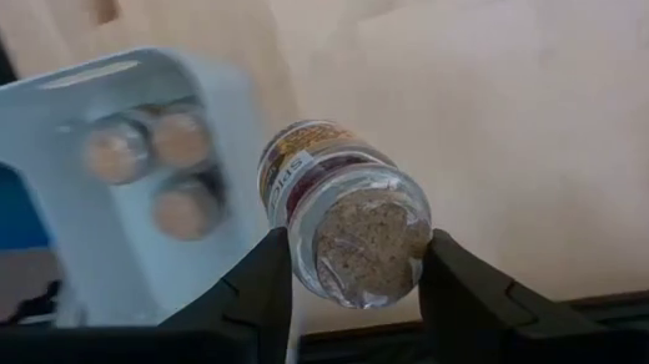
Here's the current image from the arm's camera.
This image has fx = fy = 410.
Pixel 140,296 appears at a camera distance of 11.6 in.
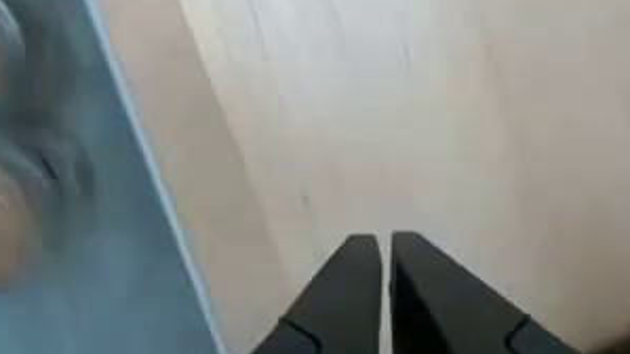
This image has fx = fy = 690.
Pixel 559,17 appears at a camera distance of 9.5 in.
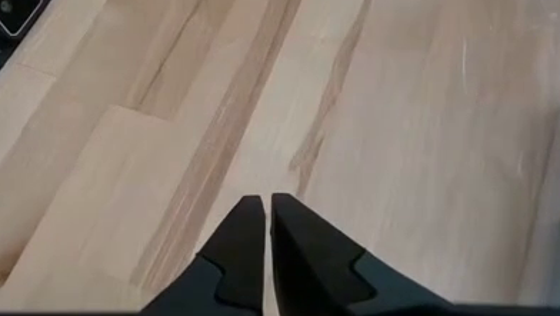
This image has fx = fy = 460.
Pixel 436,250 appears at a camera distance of 10.5 in.
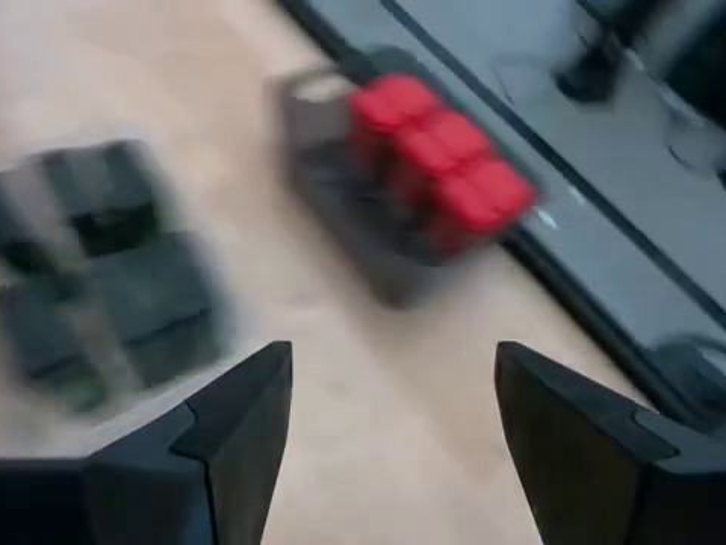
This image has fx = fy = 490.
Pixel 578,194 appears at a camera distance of 70.2 in.
